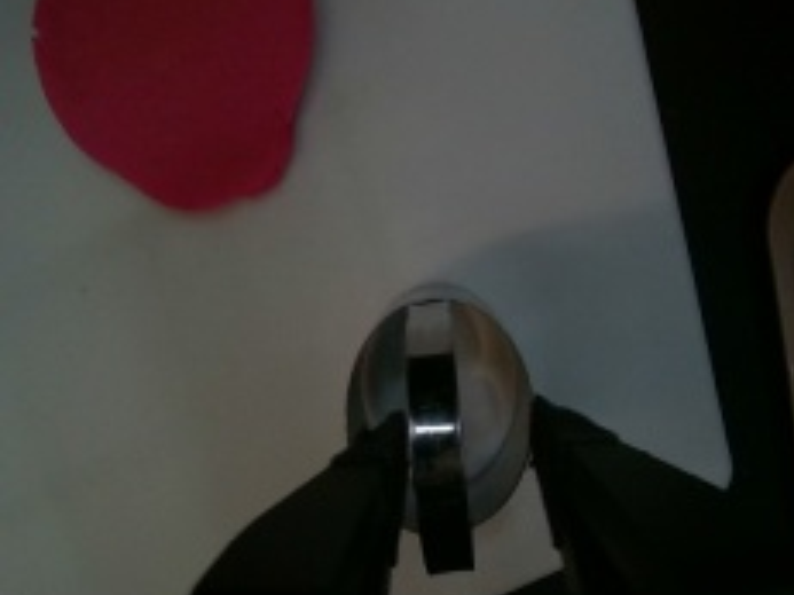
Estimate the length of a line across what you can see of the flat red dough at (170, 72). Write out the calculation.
Real size ≈ 8.6 cm
Edge pixels: (39, 72), (307, 72)
Size in the image = 307 − 39 = 268 px
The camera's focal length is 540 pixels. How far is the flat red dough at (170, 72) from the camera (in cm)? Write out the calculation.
Depth = focal length × real size / size in the image = 540 × 8.6 / 268 = 17.3 cm
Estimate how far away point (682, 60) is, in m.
0.177
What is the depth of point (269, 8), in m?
0.168
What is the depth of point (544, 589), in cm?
20.0
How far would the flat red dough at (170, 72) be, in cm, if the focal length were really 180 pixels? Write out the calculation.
Depth = focal length × real size / size in the image = 180 × 8.6 / 268 = 5.8 cm
